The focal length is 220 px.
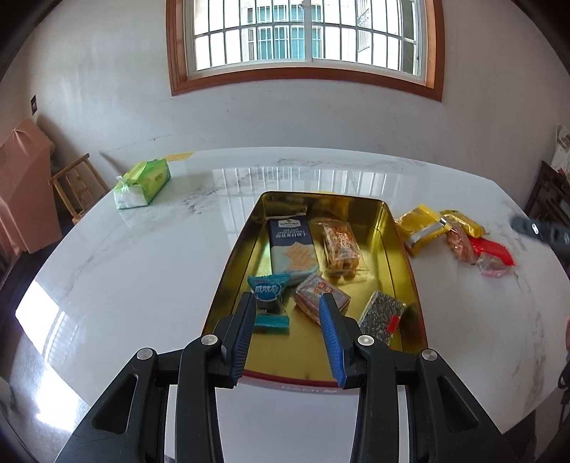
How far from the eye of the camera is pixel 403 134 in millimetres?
1006

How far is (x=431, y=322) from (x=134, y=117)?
1.629 m

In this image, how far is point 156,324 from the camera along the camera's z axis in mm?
201

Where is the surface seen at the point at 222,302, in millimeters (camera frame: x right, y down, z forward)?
(-57, 55, 184)

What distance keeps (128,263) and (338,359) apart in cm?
32.6

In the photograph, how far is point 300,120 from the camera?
1.028 m

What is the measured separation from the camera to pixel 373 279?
24.4 cm

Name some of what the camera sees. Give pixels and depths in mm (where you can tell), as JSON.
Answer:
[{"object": "open gold tin", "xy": [398, 256], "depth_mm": 220}, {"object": "wood-framed window", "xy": [306, 35]}, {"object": "small blue sachet", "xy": [267, 292], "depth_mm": 204}, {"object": "blue cracker box", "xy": [290, 245], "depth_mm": 261}, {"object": "white marble table", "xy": [143, 249], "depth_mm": 293}, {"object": "green tissue pack", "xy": [143, 183], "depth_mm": 374}]

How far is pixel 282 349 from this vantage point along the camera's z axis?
0.186 m

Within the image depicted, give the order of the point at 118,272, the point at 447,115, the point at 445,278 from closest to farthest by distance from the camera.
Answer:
1. the point at 445,278
2. the point at 118,272
3. the point at 447,115

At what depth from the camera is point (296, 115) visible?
101.0 centimetres

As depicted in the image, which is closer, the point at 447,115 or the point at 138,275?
the point at 138,275

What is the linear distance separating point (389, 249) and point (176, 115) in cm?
130.4

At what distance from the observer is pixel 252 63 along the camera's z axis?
0.954m

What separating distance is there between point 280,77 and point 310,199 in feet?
3.155

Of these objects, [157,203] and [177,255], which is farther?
[157,203]

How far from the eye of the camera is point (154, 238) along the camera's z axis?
0.311 meters

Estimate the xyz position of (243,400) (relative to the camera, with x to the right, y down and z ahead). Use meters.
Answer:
(-0.036, 0.135, 0.147)
